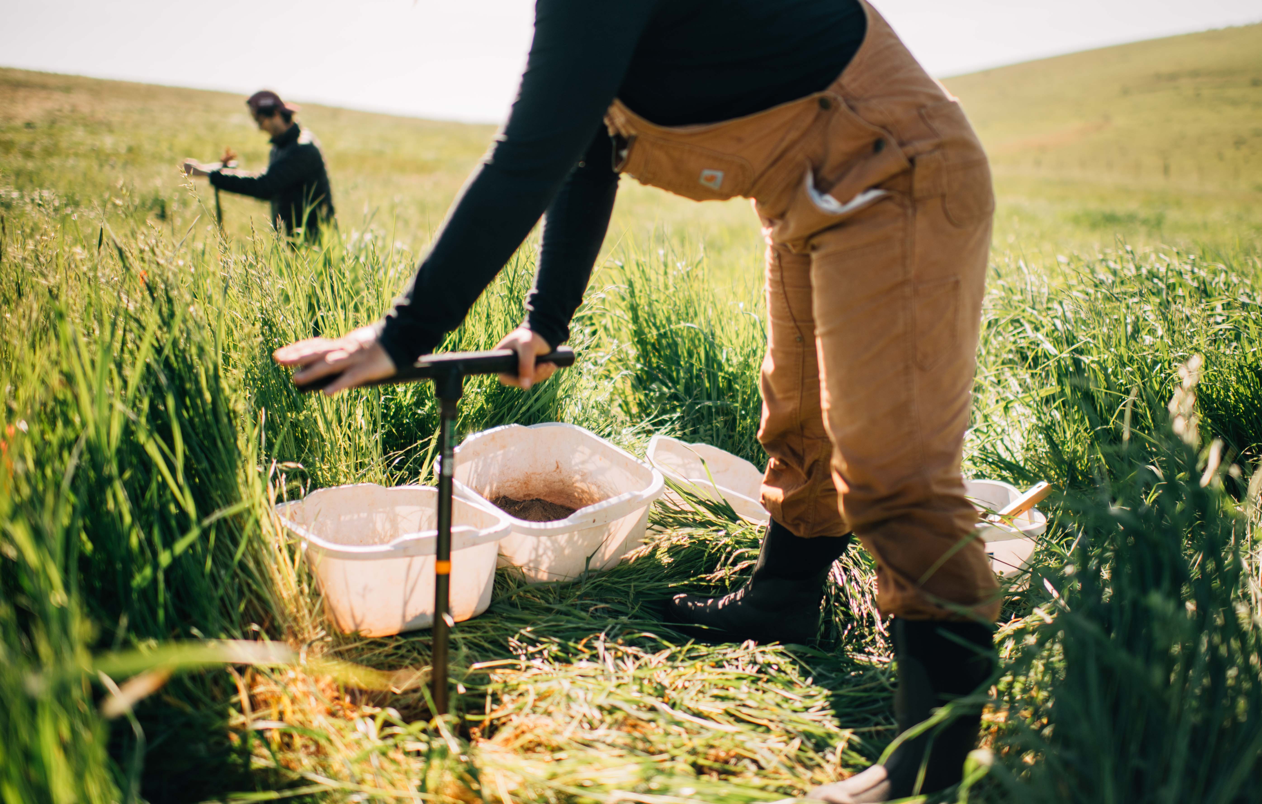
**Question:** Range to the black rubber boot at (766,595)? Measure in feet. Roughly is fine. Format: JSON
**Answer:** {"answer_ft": 5}

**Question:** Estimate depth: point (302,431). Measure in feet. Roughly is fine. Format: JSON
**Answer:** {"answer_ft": 5}

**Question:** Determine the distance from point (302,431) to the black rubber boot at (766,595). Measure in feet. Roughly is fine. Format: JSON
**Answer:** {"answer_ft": 3}

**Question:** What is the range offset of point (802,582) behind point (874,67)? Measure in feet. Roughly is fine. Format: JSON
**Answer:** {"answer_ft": 1}

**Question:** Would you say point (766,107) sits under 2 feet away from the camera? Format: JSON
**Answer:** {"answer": false}

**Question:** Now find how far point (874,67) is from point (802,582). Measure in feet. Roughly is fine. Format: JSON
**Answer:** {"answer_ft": 3}

